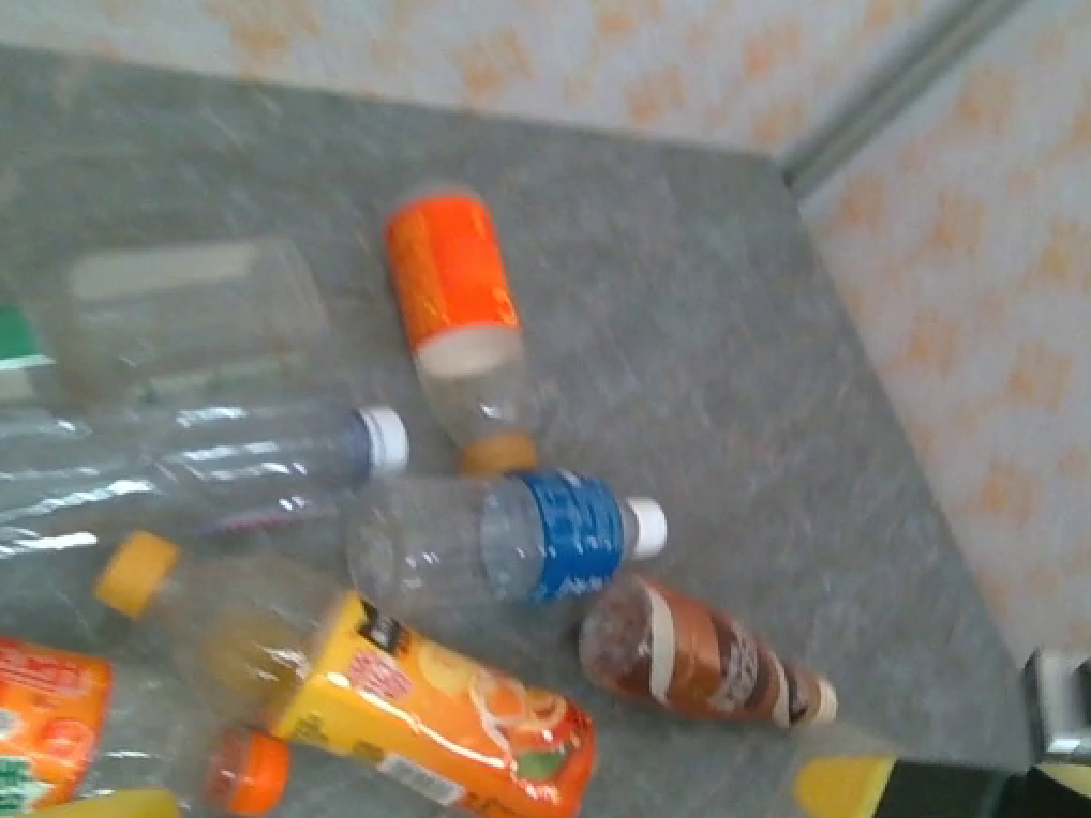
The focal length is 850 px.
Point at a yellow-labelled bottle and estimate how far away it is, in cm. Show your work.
Location: (284, 647)
Opposite edges: (105, 571), (586, 781)
Size in the image = √((586 − 105)² + (781 − 571)²) = 525 px
Physical size ≈ 20.1 cm
Depth = focal length × physical size / size in the image = 850 × 20.1 / 525 = 32.5 cm
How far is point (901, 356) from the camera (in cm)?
73.9
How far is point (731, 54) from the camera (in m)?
0.611
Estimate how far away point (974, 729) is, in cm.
59.5
